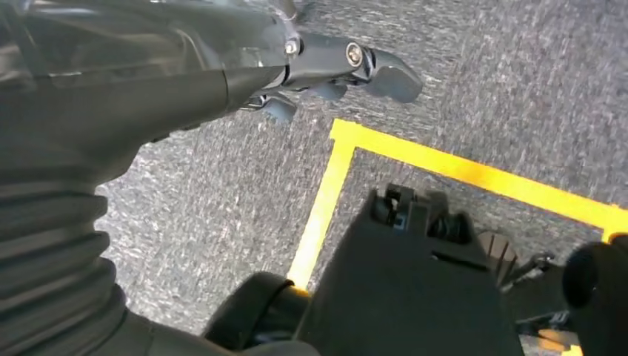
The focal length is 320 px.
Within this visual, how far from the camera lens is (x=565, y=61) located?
57.6 centimetres

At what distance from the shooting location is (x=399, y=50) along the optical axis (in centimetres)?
63.1

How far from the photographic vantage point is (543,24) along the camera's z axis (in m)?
0.593

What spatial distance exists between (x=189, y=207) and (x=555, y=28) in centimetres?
78.7

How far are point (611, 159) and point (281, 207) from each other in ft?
1.921

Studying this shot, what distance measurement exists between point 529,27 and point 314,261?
0.598 metres

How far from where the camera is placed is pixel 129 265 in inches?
25.97

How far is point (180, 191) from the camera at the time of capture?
66.6cm

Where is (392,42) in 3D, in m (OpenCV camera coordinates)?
(0.156, -0.266, 0.637)

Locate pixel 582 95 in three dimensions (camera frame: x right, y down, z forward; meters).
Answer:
(0.477, -0.143, 0.563)

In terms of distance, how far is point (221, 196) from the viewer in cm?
64.9

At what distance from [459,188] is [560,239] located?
0.182 metres

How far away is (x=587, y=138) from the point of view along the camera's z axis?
1.813 ft

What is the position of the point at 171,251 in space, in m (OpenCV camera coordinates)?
(-0.292, 0.154, 0.650)

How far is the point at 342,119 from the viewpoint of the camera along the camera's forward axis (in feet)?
2.071

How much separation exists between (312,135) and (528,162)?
394 mm

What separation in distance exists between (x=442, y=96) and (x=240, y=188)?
0.431m

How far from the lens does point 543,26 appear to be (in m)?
0.593
